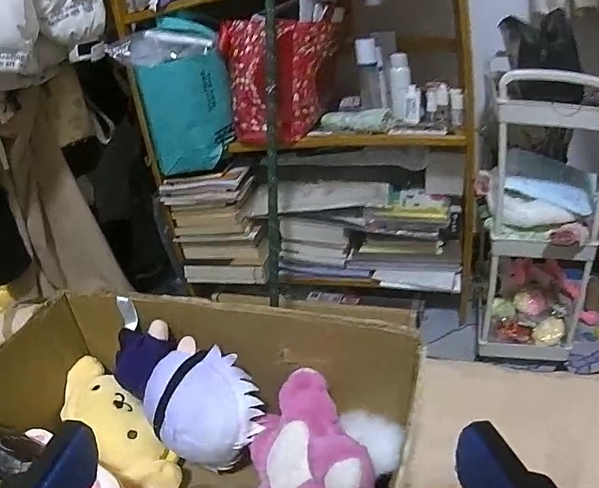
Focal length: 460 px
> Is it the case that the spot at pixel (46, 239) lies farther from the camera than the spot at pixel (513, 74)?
Yes
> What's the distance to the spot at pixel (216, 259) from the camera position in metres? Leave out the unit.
1.078
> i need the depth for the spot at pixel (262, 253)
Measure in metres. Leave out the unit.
1.048
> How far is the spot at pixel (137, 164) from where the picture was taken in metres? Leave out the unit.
1.103
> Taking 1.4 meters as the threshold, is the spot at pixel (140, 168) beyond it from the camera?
No
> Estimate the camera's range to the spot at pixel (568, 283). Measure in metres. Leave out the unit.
0.988
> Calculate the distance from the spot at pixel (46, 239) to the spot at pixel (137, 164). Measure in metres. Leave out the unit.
0.295
